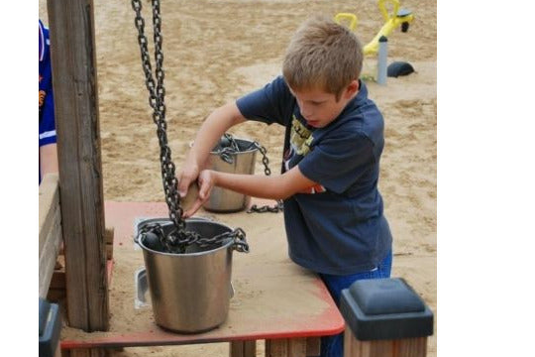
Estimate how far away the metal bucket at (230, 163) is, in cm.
302.1
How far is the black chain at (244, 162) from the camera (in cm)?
299.6
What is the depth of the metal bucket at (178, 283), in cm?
211.5
